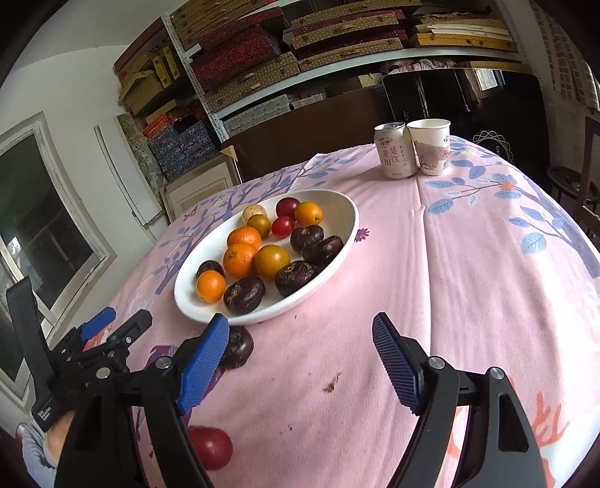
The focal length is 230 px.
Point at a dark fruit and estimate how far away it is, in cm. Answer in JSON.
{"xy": [242, 297], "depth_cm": 22.0}
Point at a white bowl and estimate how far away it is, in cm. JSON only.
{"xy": [340, 212], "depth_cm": 29.3}
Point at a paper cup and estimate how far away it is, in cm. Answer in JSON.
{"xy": [430, 134], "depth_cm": 26.8}
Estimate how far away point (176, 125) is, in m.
1.229
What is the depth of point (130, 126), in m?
1.108
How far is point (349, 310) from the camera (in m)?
0.201
